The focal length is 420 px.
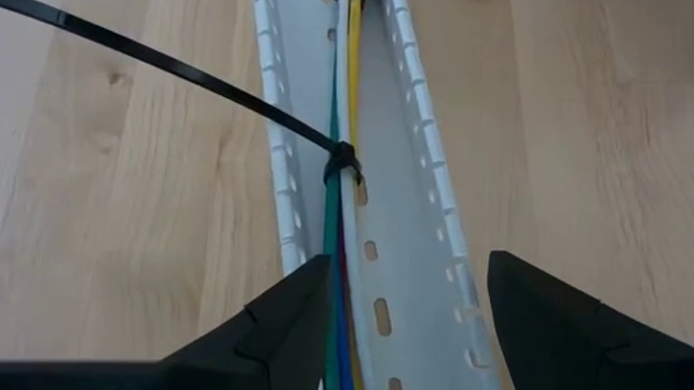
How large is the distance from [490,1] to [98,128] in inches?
7.29

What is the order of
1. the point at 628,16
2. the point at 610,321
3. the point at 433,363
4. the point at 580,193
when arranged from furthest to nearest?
1. the point at 628,16
2. the point at 580,193
3. the point at 433,363
4. the point at 610,321

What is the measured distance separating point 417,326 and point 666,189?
114 millimetres

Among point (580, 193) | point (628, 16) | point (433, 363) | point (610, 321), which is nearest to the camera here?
point (610, 321)

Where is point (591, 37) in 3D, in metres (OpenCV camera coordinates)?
(0.111, -0.071, 0.184)

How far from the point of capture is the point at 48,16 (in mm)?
102

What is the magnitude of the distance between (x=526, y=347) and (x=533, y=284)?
0.49 inches

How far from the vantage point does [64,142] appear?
187 mm

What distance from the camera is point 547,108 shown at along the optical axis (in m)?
0.17

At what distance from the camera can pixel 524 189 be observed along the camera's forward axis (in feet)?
0.54

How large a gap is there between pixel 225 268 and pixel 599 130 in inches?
6.40

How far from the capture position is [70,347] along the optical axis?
0.527 ft

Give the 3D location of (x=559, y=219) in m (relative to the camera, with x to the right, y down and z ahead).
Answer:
(0.083, 0.009, 0.160)

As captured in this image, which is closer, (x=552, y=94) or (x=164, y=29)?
(x=552, y=94)

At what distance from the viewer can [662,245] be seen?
0.504 feet

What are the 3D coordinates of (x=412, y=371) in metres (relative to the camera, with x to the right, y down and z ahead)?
(0.022, 0.060, 0.141)

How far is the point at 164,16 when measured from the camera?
0.666ft

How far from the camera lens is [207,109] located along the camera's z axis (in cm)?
18.6

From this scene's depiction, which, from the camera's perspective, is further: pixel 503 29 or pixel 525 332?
pixel 503 29

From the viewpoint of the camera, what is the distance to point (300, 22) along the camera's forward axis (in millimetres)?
194

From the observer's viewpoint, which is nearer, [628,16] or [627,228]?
[627,228]

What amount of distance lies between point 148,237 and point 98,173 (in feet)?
0.12

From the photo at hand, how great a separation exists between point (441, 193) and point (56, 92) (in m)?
0.18
